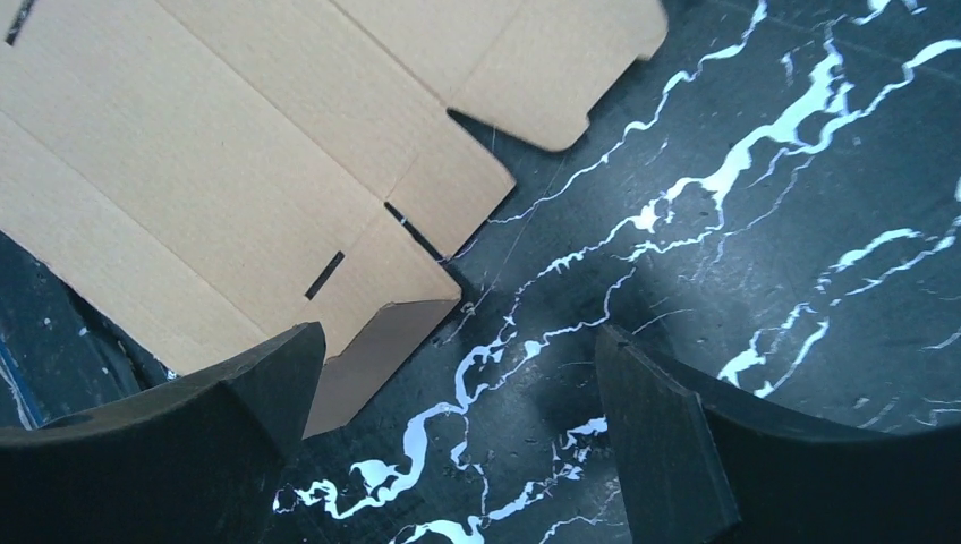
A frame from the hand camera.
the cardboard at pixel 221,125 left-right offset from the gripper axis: Left 10.7 cm.
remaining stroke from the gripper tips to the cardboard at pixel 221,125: 11.1 cm.
